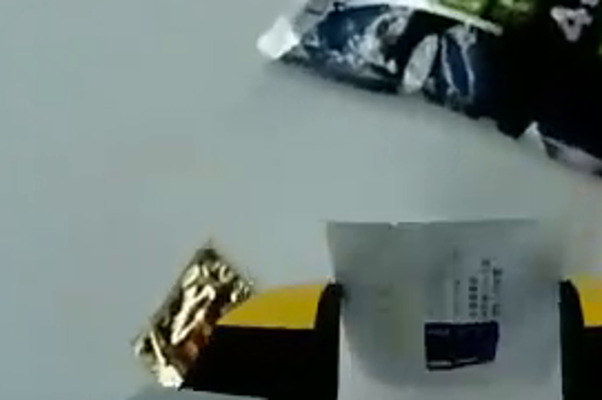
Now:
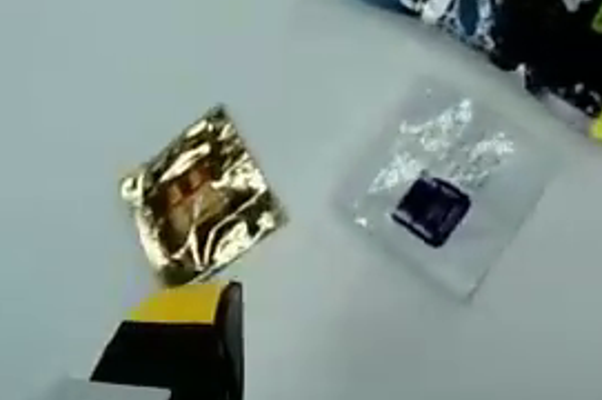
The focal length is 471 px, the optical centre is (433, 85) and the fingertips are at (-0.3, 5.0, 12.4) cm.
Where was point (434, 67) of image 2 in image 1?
[430, 144]
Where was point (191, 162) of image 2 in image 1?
[199, 312]
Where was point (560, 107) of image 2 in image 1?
[585, 161]
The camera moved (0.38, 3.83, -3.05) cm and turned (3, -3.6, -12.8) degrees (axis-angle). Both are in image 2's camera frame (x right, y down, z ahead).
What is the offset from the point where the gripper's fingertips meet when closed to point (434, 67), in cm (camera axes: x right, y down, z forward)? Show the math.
In image 1: (430, 144)
Lens distortion: small
With the camera's turn undone = (430, 144) rotated by (-3, 3.6, 12.8) degrees = (444, 170)
Disparity in y = 170 - 67 = 103 px
Pixels from centre = 170 - 85 = 85 px
Depth = (focal length * move down - pixels from centre * move ahead) / disparity = (471 * 3.83 - 85 * (-3.05)) / 103 = (1803.93 - (-259.25)) / 103 = 2063.18 / 103 = 20.0 cm
Right of the camera = (x - centre x) * depth / focal length = (434 - 433) * 20.0 / 471 = 0.0 cm
Down from the camera = (y - centre y) * depth / focal length = (67 - 85) * 20.0 / 471 = -0.8 cm
From the fingertips = (right, down, depth) - fingertips = (0.0, -0.8, 20.0) - (-0.3, 5.0, 12.4) = (0.3, -5.8, 7.6) cm
Between the fingers? no
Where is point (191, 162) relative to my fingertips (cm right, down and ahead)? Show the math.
In image 1: (199, 312)
Lens distortion: too large to triangulate
Estimated depth ~ 18.1 cm
Right of the camera ~ -10.4 cm
Down from the camera ~ 3.3 cm
From the fingertips = (right, down, depth) - fingertips = (-10.4, 3.3, 18.1) - (-0.3, 5.0, 12.4) = (-10.1, -1.7, 5.7) cm
Between the fingers? no
